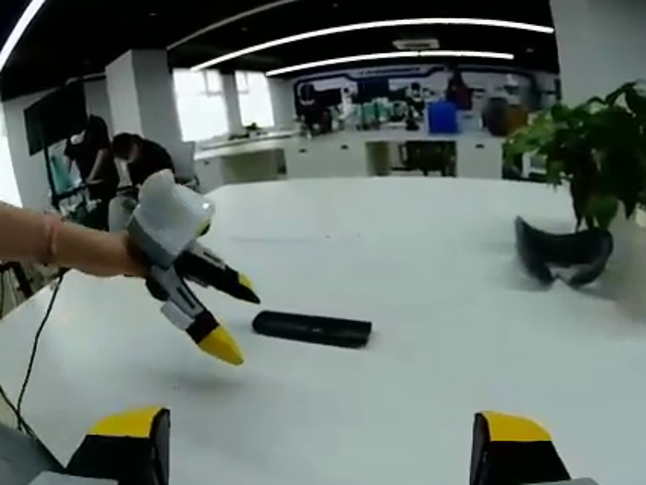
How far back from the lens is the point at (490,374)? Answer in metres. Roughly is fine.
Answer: 0.28 m.
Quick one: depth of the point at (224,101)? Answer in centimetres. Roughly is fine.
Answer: 408 cm or so.
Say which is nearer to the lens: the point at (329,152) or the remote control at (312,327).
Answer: Pretty sure it's the remote control at (312,327).
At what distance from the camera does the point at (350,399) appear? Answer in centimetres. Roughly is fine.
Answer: I'd say 29 cm.
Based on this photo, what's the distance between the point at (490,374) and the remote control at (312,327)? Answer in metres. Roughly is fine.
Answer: Roughly 0.21 m in a straight line.
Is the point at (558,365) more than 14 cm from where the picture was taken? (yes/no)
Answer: Yes
